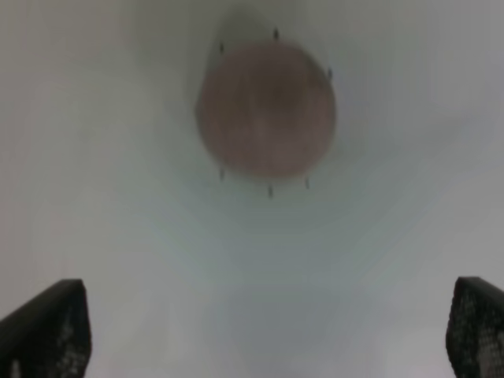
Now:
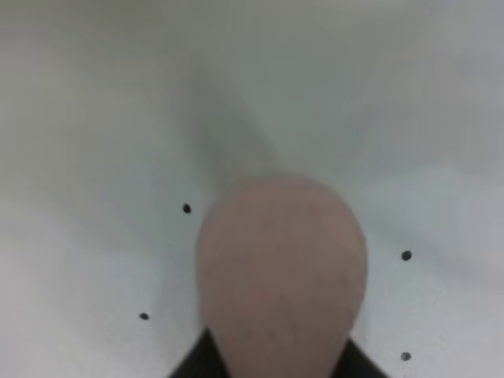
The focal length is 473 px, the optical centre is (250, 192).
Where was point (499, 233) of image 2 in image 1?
[372, 66]
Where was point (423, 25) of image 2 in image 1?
out of view
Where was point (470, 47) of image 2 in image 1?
out of view
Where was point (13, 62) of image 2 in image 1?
out of view
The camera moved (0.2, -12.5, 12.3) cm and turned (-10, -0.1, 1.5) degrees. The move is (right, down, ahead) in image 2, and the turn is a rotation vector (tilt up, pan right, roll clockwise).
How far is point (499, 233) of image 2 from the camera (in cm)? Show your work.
In image 1: (372, 66)
Lens distortion: small
Corrected for the turn = (372, 66) rotated by (10, 0.1, -1.5) degrees = (376, -31)
Shift in y = -31 − 233 = -264 px
Pixels from centre = -31 − 192 = -223 px
Depth = (focal length × move down − pixels from centre × move ahead) ÷ shift = (473 × (-12.5) − (-223) × 12.3) ÷ (-264) = (-5912.5 − (-2742.9)) ÷ (-264) = -3169.6 ÷ (-264) = 12.0 cm
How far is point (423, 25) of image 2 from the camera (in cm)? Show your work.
In image 1: out of view, so can't triangulate
Depth ≈ 11.1 cm
